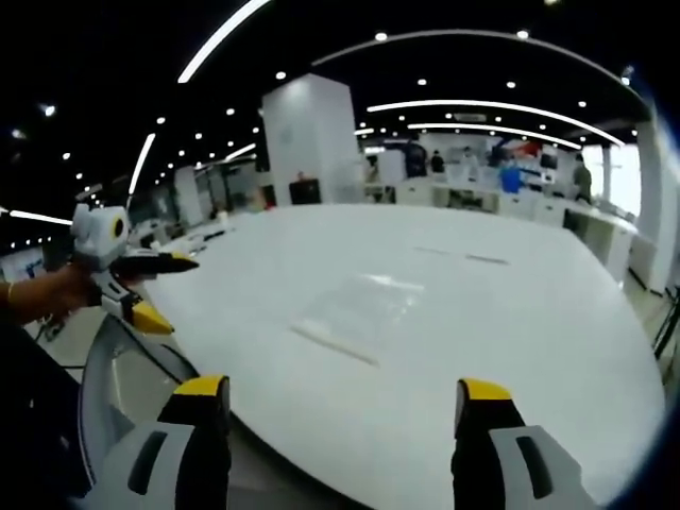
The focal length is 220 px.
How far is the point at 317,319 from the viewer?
381mm

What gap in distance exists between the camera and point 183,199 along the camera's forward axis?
407.2 centimetres

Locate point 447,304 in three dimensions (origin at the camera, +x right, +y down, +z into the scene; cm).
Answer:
(19.2, 6.0, 37.0)

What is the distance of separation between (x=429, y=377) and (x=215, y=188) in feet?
18.773

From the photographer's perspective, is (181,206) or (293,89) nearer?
(293,89)

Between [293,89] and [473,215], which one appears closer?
[473,215]

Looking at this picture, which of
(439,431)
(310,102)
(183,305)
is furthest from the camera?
(310,102)

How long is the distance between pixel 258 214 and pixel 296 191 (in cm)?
128.3

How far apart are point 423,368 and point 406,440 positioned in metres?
0.104

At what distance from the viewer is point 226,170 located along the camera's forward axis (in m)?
4.593

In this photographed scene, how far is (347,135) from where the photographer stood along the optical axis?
2744 millimetres

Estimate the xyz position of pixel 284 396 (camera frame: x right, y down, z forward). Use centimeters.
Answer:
(-7.0, 15.6, 24.3)

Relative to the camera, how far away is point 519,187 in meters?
1.666

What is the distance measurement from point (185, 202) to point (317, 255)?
5169 millimetres

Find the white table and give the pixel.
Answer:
(530, 352)

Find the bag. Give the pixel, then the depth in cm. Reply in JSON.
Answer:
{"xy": [352, 311], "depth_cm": 39.0}

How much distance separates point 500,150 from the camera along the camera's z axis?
12.856ft

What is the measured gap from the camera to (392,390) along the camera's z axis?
0.778 ft

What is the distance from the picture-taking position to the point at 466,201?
12.240 ft
